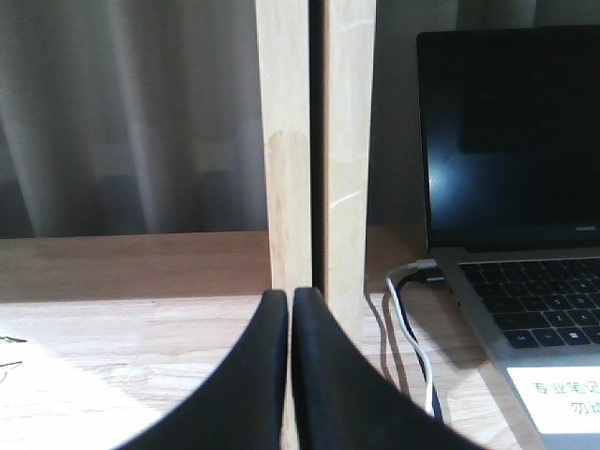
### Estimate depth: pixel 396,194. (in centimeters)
55.2 cm, roughly.

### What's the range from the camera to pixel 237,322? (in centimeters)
The depth is 37.0 cm.

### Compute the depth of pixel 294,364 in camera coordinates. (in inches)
It's 4.2 in away.

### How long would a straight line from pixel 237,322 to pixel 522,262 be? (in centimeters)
Straight line: 25.4 cm.

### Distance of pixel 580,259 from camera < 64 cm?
Yes.

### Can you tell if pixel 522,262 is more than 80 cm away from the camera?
No.

